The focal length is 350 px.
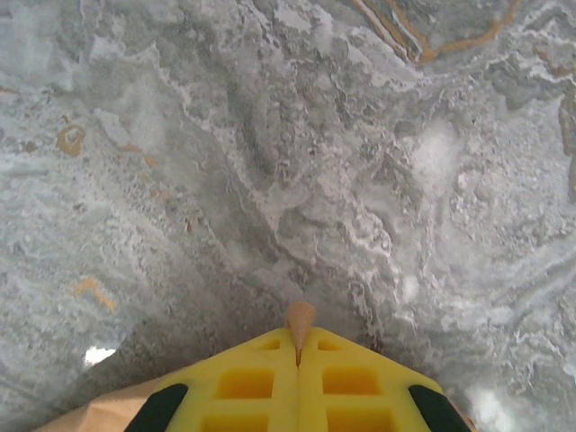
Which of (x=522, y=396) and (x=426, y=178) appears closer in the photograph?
(x=426, y=178)

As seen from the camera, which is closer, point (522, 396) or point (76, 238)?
point (76, 238)

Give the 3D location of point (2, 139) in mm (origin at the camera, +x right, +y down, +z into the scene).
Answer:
(-82, -22, 98)

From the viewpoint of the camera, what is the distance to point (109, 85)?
0.322 ft

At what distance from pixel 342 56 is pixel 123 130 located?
67 mm

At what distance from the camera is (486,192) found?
0.120 meters

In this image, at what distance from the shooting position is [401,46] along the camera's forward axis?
0.345 ft

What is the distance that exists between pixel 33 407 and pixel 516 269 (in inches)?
6.96

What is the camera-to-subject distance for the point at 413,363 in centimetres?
13.3

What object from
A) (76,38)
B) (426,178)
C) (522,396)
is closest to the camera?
(76,38)

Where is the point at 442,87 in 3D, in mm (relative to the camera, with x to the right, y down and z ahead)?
(47, -40, 109)

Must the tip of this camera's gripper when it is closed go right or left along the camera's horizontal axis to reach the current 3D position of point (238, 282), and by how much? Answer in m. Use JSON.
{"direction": "left", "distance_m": 0.019}

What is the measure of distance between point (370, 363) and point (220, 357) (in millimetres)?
31

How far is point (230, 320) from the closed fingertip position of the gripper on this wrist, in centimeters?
3.5

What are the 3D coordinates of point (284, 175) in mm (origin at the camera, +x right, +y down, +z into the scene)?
(-2, -13, 110)

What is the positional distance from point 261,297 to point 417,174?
0.066 m

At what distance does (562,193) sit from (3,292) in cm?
18.9

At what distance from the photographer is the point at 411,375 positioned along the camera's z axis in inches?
2.59

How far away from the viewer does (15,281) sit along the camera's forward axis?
108 mm

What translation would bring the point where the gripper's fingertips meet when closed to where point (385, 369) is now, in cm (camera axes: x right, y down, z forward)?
(1.7, -0.5, -2.5)

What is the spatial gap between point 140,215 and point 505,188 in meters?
0.121

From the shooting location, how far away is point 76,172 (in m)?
0.103

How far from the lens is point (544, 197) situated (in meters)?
0.123

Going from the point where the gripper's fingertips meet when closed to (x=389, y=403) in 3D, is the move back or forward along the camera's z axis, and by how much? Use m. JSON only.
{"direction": "back", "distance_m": 0.035}

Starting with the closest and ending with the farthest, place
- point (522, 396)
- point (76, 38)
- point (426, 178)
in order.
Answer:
1. point (76, 38)
2. point (426, 178)
3. point (522, 396)

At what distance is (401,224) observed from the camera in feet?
0.390

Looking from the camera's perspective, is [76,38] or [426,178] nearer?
[76,38]
